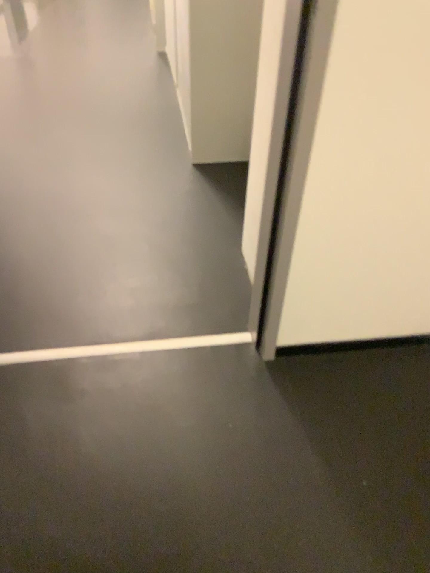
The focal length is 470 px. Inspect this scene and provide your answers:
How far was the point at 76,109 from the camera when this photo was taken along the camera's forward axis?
298 centimetres

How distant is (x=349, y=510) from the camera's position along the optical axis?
111cm

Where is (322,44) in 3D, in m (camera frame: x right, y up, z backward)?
(0.20, 0.43, -0.85)

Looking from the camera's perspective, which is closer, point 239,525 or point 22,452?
point 239,525

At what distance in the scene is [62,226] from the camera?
1975 millimetres

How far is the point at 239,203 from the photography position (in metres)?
2.17

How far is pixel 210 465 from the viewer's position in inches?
46.6

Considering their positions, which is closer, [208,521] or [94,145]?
[208,521]

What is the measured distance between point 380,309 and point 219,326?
509 mm

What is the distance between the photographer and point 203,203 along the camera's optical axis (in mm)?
2145

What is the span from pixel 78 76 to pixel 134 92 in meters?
0.54

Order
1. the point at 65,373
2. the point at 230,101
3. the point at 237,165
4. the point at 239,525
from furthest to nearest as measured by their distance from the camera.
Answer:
the point at 237,165
the point at 230,101
the point at 65,373
the point at 239,525

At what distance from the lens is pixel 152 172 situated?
7.74 ft

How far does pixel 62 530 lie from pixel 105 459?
18cm

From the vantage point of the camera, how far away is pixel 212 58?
212 centimetres

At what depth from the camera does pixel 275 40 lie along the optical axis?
120 centimetres

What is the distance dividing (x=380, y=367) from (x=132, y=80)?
9.41 ft

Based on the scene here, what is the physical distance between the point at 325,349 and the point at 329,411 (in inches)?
8.8

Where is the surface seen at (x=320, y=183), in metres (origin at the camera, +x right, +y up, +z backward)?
(0.24, 0.22, -1.08)

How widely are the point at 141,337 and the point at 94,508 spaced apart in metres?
0.54

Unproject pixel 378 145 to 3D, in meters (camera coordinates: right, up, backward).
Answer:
(0.36, 0.30, -1.03)

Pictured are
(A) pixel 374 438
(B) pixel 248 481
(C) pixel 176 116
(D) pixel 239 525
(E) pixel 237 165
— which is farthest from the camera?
(C) pixel 176 116
